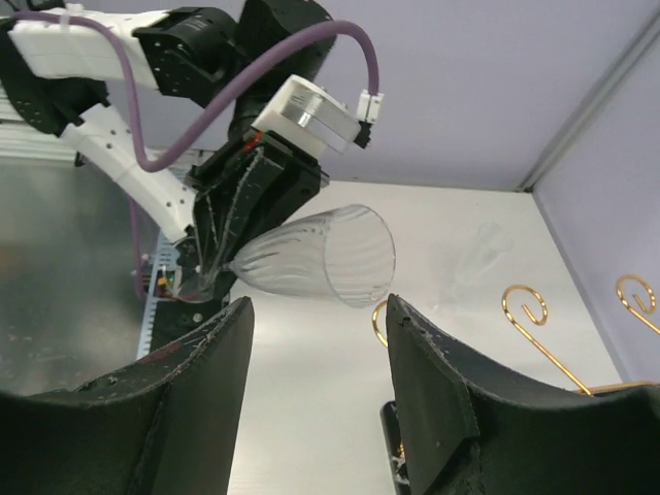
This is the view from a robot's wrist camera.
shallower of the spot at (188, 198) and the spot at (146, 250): spot at (188, 198)
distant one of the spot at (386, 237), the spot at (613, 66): spot at (613, 66)
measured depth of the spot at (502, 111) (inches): 33
